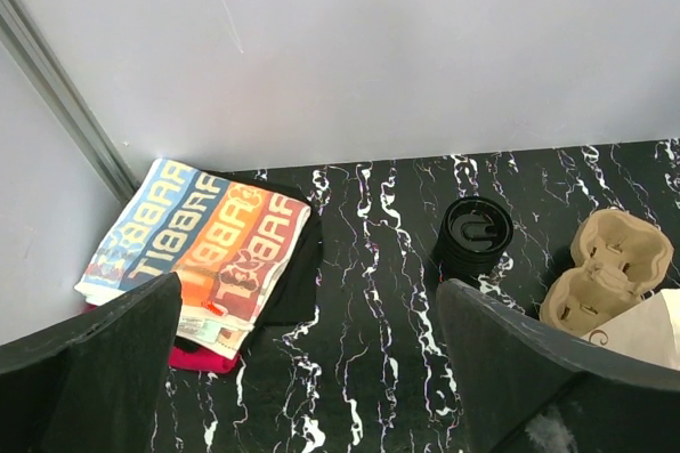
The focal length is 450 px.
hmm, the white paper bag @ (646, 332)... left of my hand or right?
right
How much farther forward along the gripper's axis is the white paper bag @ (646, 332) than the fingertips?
8.2 cm
